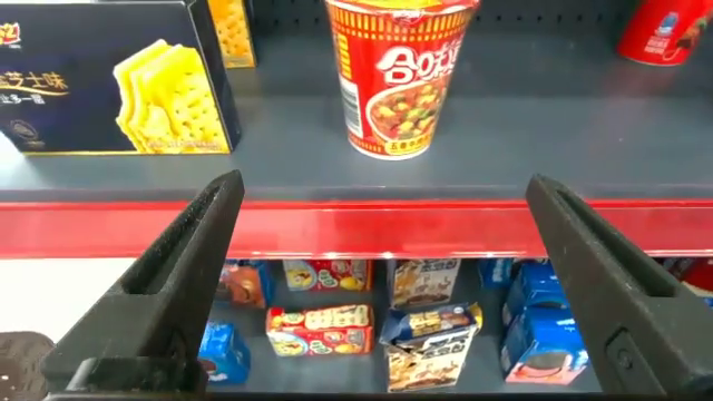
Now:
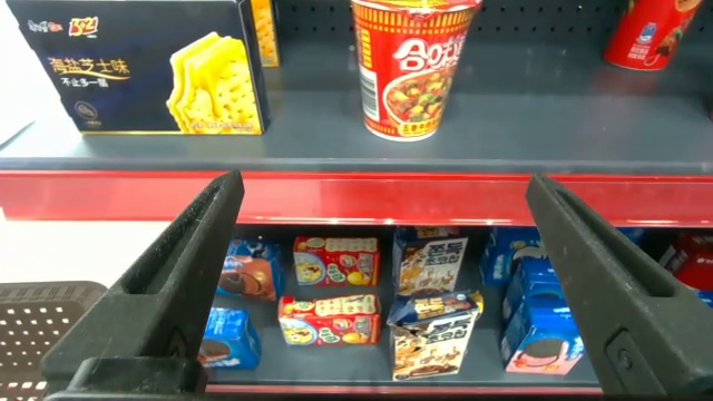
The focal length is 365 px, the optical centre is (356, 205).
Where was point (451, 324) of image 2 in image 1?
[448, 340]
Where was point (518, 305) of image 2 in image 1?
[519, 314]
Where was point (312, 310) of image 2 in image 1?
[302, 322]
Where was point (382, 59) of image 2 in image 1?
[363, 70]
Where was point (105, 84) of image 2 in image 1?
[41, 100]
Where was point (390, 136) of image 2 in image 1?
[376, 154]
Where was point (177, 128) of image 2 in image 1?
[133, 148]
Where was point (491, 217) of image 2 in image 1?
[491, 249]
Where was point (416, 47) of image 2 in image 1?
[402, 56]
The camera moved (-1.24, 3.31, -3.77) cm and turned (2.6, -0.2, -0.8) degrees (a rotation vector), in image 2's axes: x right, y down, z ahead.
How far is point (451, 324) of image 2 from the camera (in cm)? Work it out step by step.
Same point in image 1: (448, 340)
Lens distortion: small
Without the rotation = (448, 340) rotated by (-2.6, 0.2, 0.8) degrees = (449, 361)
Parallax in y = 361 - 324 = 37 px
Pixels from centre = 361 - 205 = 156 px
Depth = (focal length * move down - pixels from centre * move ahead) / parallax = (365 * 3.31 - 156 * (-3.77)) / 37 = (1208.15 - (-588.12)) / 37 = 1796.27 / 37 = 48.5 cm
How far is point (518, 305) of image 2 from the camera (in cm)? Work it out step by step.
Same point in image 1: (519, 314)
Lens distortion: small
Without the rotation = (519, 314) rotated by (-2.6, 0.2, 0.8) degrees = (521, 335)
Parallax in y = 335 - 305 = 30 px
Pixels from centre = 335 - 205 = 130 px
Depth = (focal length * move down - pixels from centre * move ahead) / parallax = (365 * 3.31 - 130 * (-3.77)) / 30 = (1208.15 - (-490.1)) / 30 = 1698.25 / 30 = 56.6 cm
